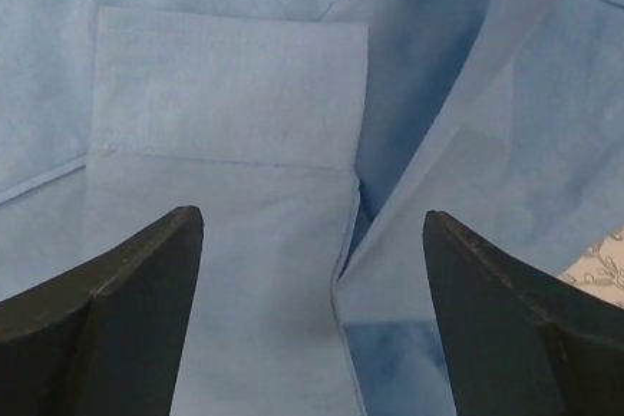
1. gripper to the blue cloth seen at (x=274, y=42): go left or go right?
Left
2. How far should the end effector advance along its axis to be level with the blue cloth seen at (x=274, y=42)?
9.7 centimeters
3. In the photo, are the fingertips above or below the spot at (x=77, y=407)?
Above
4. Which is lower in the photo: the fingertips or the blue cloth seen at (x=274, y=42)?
The fingertips
